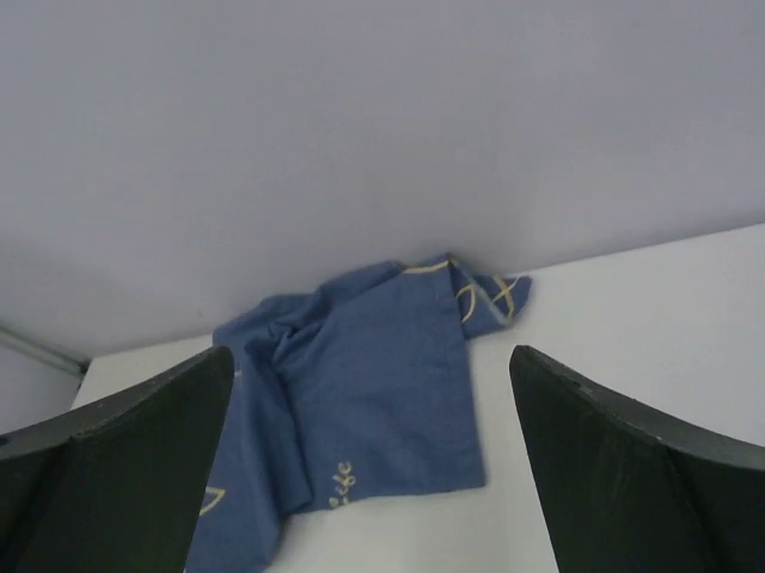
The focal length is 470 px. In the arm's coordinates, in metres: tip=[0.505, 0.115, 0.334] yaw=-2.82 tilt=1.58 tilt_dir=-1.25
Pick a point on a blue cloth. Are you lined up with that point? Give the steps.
Blue cloth: pixel (352, 405)
Where the gripper would land, going straight down: (545, 549)
Error right in the image ≈ -0.166 m
Error up in the image ≈ 0.149 m
Image right, in the arm's axes = (cos(yaw), sin(yaw)) = (cos(-2.82), sin(-2.82)) = (-0.949, -0.316)
Image up, in the arm's axes = (-sin(yaw), cos(yaw)) = (0.316, -0.949)
Move = error right × image right + error up × image up = -0.166 × (-0.949, -0.316) + 0.149 × (0.316, -0.949) = (0.205, -0.089) m
Target = tip + move = (0.505, 0.115) + (0.205, -0.089) = (0.710, 0.026) m
Length of the move = √(0.205² + (-0.089)²) = 0.223 m
Lined up (within 0.02 m)? 0.223 ≥ 0.02, so no
